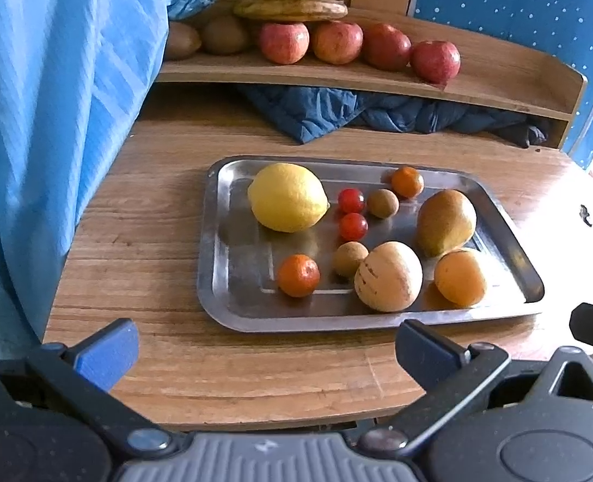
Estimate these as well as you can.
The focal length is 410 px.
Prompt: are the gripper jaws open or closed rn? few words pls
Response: Open, spread wide apart

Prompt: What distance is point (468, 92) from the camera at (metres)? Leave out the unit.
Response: 0.500

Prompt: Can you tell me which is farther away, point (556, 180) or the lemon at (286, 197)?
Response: point (556, 180)

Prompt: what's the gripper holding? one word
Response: Nothing

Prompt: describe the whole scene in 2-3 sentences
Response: A metal tray holding assorted fruit, including a large yellow one and some small red ones, sits on a wooden table. Behind it is a raised wooden shelf with a row of red fruit and some brown ones, with dark blue fabric bunched underneath. Blue fabric hangs on the left, and a dark gripper with blue pads shows at the bottom.

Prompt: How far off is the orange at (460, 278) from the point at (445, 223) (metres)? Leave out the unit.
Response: 0.051

